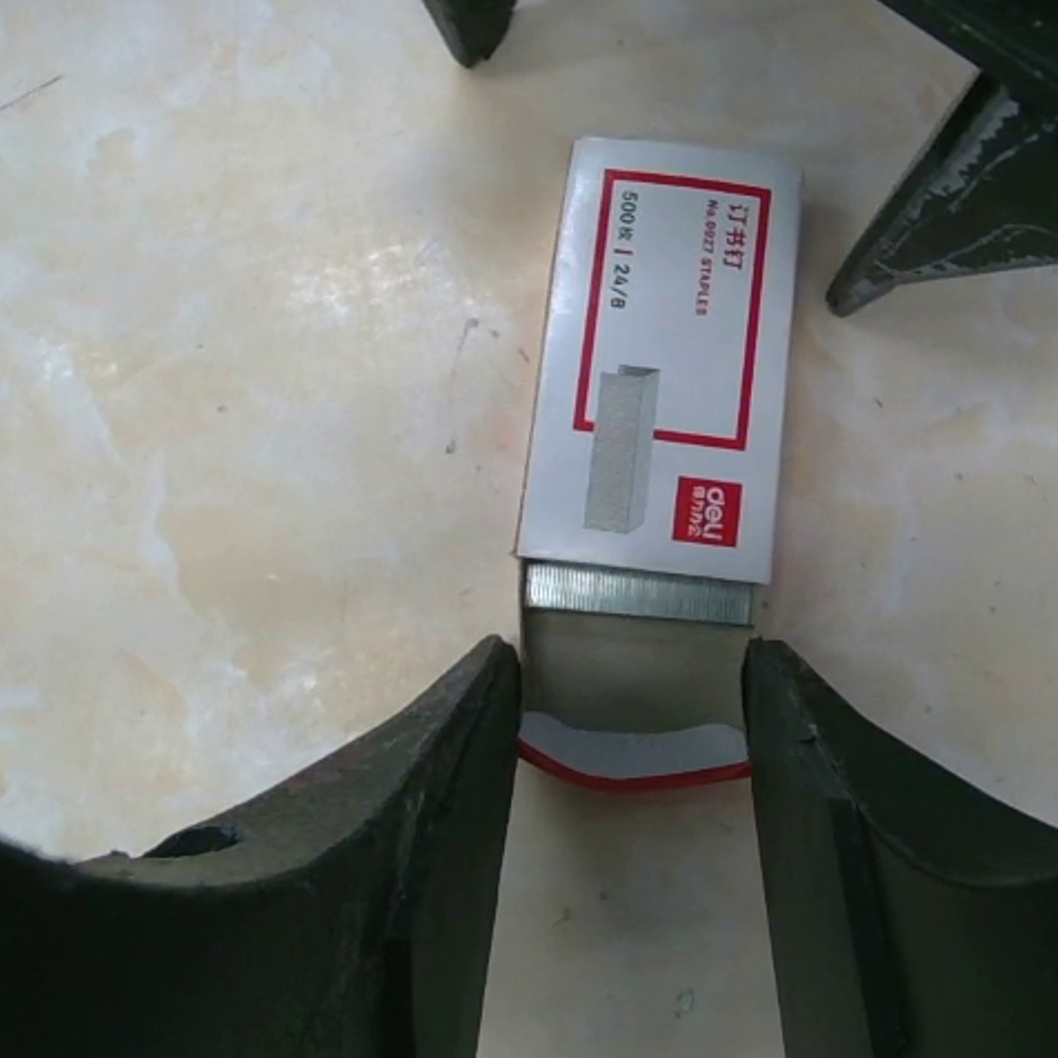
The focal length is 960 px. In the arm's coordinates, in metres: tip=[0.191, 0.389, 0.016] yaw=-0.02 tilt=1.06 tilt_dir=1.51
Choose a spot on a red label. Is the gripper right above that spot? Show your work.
Red label: pixel (705, 496)
Spot straight below the gripper: (637, 663)
Gap right in the image ~ 0.009 m
Gap up in the image ~ 0.025 m
Image right, in the arm's axes = (cos(yaw), sin(yaw)) = (cos(-0.02), sin(-0.02)) = (1.000, -0.020)
Image up, in the arm's axes = (-sin(yaw), cos(yaw)) = (0.020, 1.000)
Move = gap right * image right + gap up * image up = 0.009 * (1.000, -0.020) + 0.025 * (0.020, 1.000) = (0.009, 0.025) m
Target = tip + move = (0.191, 0.389) + (0.009, 0.025) = (0.200, 0.414) m
Length of the move = sqrt(0.009**2 + 0.025**2) = 0.027 m
Lined up (within 0.02 m)? 0.027 >= 0.02, so no
